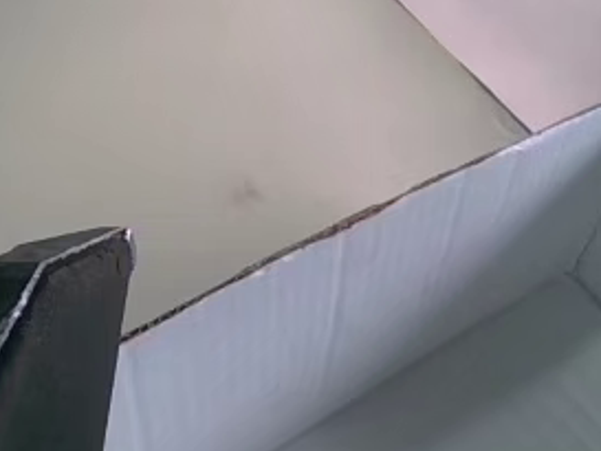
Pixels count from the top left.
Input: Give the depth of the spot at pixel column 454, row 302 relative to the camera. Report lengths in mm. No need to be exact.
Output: 249 mm
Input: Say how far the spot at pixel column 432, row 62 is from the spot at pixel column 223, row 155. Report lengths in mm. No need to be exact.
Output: 105 mm
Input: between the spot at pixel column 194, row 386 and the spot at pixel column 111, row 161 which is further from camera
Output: the spot at pixel column 111, row 161
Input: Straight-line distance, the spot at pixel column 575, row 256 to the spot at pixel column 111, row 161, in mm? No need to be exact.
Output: 162 mm
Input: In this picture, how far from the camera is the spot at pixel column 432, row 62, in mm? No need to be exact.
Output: 364 mm
